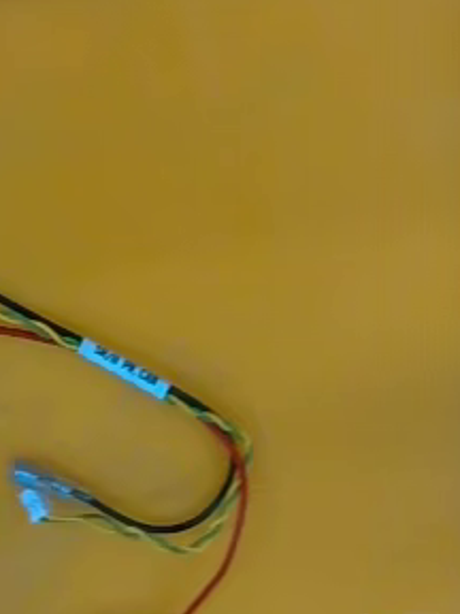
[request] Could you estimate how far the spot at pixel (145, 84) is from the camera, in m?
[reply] ~0.187 m.
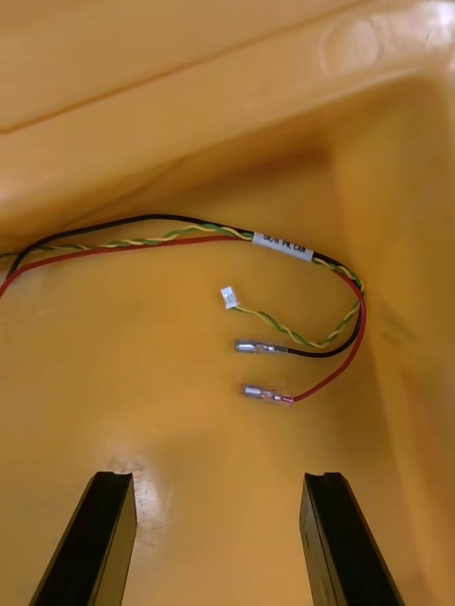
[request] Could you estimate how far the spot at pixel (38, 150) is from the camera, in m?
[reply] ~0.074 m.
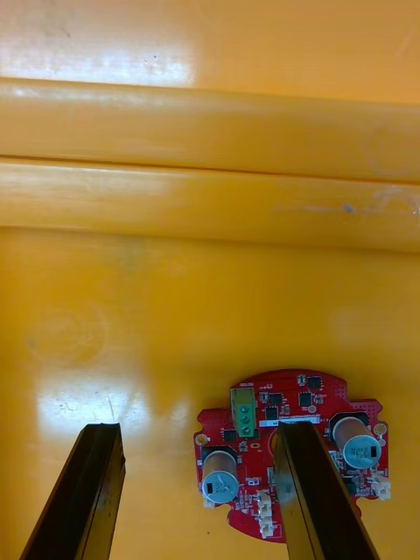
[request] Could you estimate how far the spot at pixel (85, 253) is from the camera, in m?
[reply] ~0.146 m.
